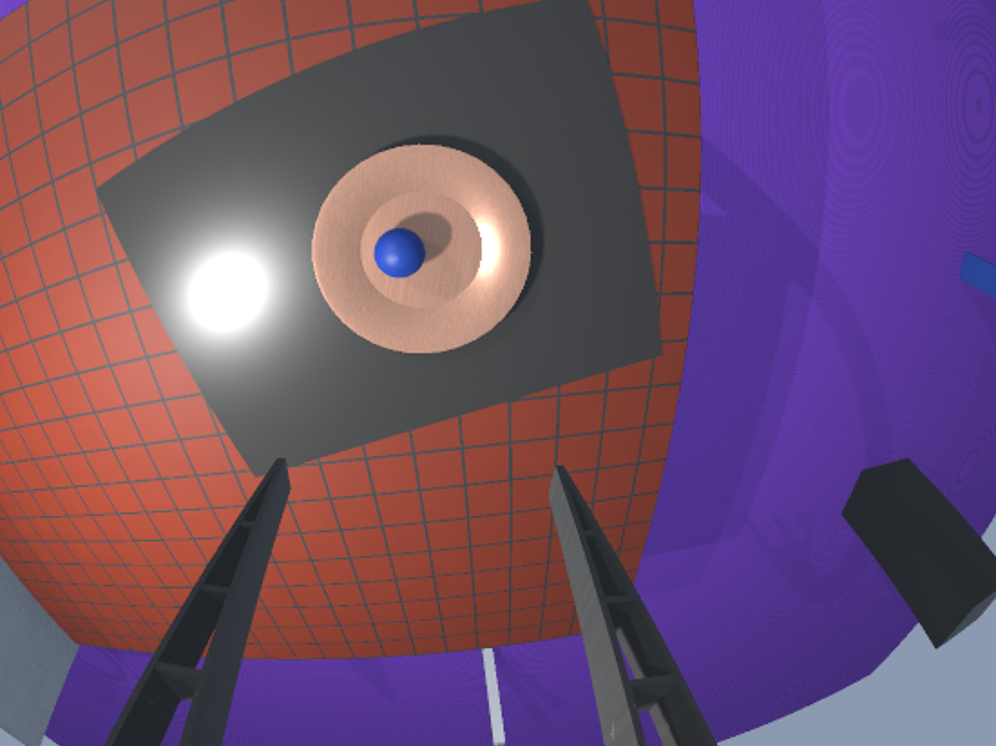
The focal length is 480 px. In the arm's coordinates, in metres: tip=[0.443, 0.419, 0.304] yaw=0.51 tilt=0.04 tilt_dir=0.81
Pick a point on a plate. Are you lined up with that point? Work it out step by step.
Plate: at (453, 232)
Spot straight below the gripper: (413, 256)
Error right in the image ≈ 0.032 m
Error up in the image ≈ 0.013 m
Image right, in the arm's axes = (cos(yaw), sin(yaw)) = (cos(0.51), sin(0.51)) = (0.873, 0.488)
Image up, in the arm's axes = (-sin(yaw), cos(yaw)) = (-0.488, 0.873)
Move = error right × image right + error up × image up = 0.032 × (0.873, 0.488) + 0.013 × (-0.488, 0.873) = (0.022, 0.027) m
Goal = tip + move = (0.443, 0.419) + (0.022, 0.027) = (0.465, 0.446) m
Length of the move = √(0.022² + 0.027²) = 0.035 m
Lined up (within 0.02 m)? 0.035 ≥ 0.02, so no
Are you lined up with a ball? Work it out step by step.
Ball: at (399, 252)
Spot straight below the gripper: (413, 256)
Error right in the image ≈ -0.011 m
Error up in the image ≈ 0.004 m
Image right, in the arm's axes = (cos(yaw), sin(yaw)) = (cos(0.51), sin(0.51)) = (0.873, 0.488)
Image up, in the arm's axes = (-sin(yaw), cos(yaw)) = (-0.488, 0.873)
Move = error right × image right + error up × image up = -0.011 × (0.873, 0.488) + 0.004 × (-0.488, 0.873) = (-0.012, -0.002) m
Goal = tip + move = (0.443, 0.419) + (-0.012, -0.002) = (0.431, 0.417) m
Length of the move = √((-0.012)² + (-0.002)²) = 0.012 m
Lined up (within 0.02 m)? 0.012 < 0.02, so yes
